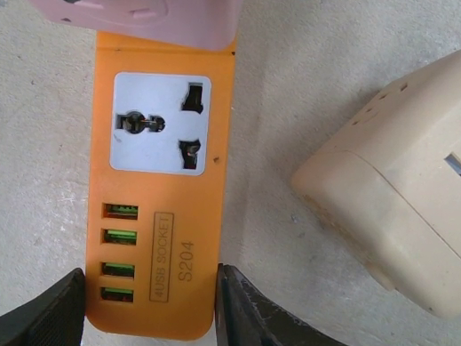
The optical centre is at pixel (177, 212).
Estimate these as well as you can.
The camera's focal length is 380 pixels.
Q1. Can you work out the 3D position of the orange strip relative to the camera? Please use x right, y down, z forward and give the numbers in cm.
A1. (-0.5, -2.2, 13.2)

